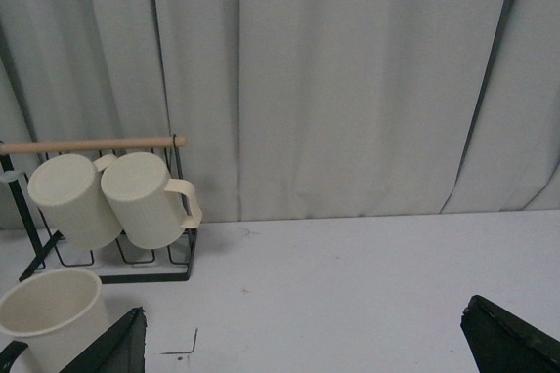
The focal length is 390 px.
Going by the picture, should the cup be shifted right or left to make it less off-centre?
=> Right.
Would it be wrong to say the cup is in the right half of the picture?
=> Yes.
